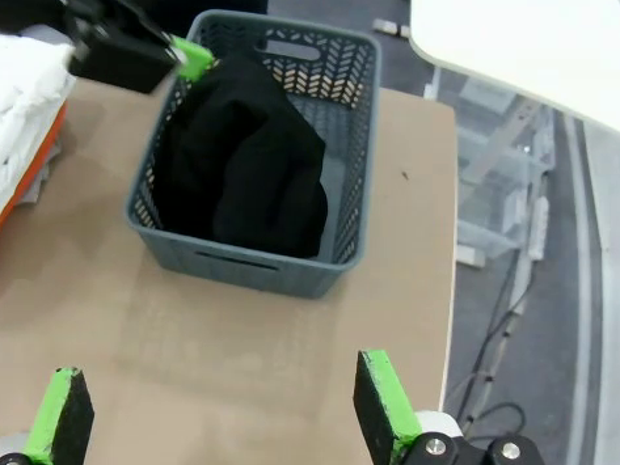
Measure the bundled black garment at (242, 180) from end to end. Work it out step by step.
True span ≈ 17.2 cm
Endpoints: (229, 242), (266, 68)
Apparent span = sqrt((266 - 229)^2 + (242 - 68)^2) = 178 px
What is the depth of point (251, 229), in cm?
44.0
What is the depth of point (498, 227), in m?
1.520
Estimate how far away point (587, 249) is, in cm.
149.7
